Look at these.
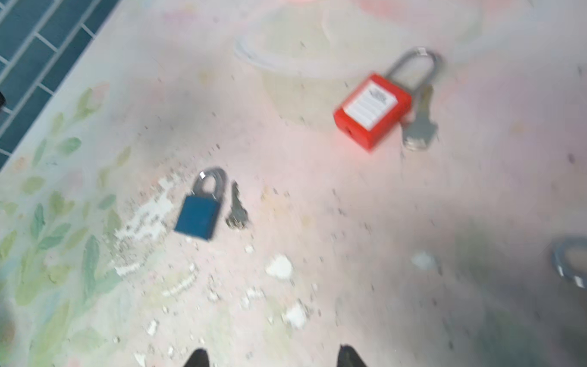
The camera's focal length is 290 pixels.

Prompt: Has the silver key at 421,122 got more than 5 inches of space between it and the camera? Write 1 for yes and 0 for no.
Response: 1

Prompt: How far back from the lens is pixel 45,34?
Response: Roughly 18.3 inches.

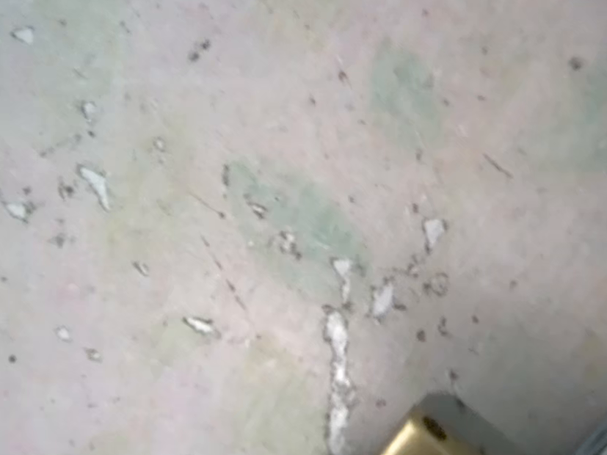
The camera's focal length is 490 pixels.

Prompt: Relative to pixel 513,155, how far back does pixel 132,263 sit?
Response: Roughly 1.4 inches.

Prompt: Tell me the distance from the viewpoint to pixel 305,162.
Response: Roughly 4.1 inches.

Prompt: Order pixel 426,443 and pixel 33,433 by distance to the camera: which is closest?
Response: Pixel 426,443.

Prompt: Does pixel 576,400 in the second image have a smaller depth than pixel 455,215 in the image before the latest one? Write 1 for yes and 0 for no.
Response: 1

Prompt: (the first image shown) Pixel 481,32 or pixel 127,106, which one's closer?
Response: Pixel 481,32.

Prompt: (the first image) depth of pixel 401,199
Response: Roughly 8.6 inches.

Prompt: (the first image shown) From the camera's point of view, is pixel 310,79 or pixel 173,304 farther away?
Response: Pixel 310,79.

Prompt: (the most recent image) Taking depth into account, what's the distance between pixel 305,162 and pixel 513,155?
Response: Roughly 1.6 inches.

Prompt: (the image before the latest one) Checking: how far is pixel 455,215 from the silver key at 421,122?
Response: Roughly 2.8 inches.

